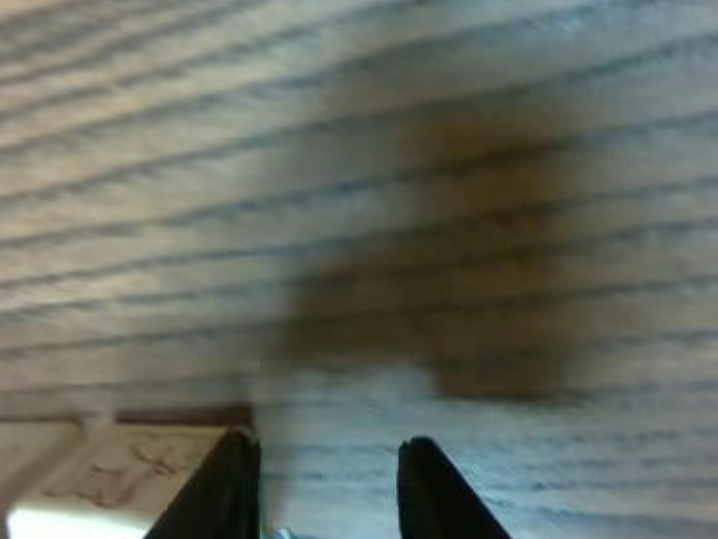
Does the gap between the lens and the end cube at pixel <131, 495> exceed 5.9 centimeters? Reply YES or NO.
YES
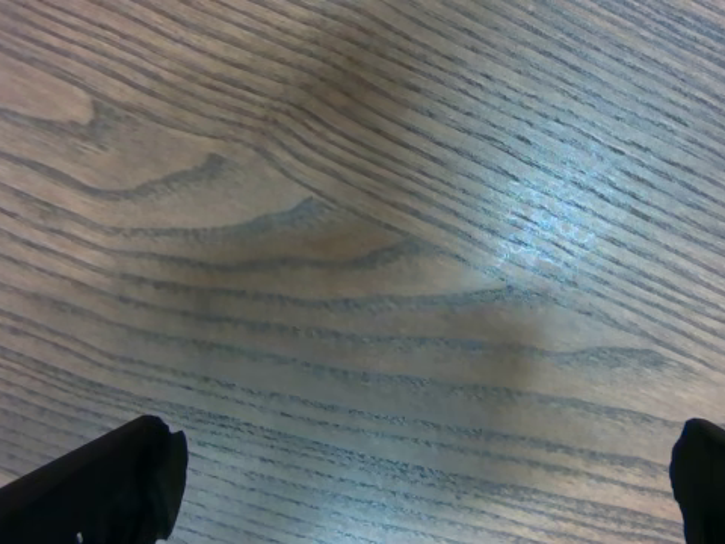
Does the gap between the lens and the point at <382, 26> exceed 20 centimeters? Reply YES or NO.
NO
